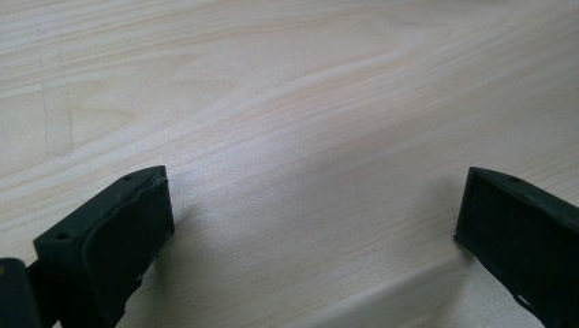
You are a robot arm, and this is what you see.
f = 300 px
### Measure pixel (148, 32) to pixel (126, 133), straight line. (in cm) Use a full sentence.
The segment joining pixel (148, 32) and pixel (126, 133) has a length of 5.6 centimetres.

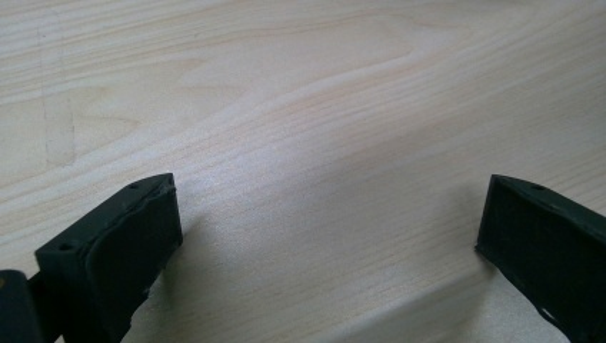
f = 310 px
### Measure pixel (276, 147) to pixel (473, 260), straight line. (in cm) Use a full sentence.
The segment joining pixel (276, 147) and pixel (473, 260) has a length of 7.8 centimetres.

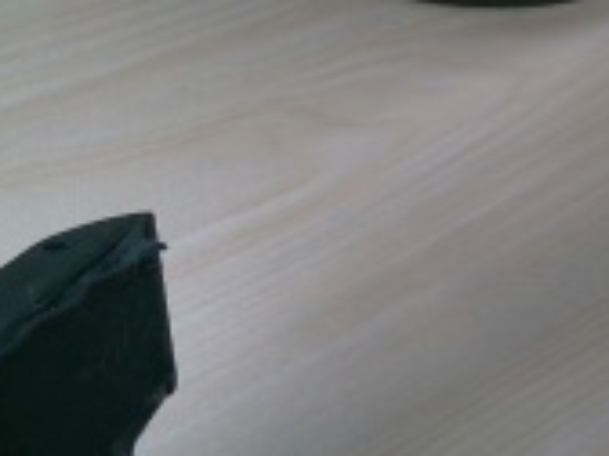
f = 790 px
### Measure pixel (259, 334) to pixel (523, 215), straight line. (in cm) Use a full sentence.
The segment joining pixel (259, 334) and pixel (523, 215) has a length of 7.4 centimetres.

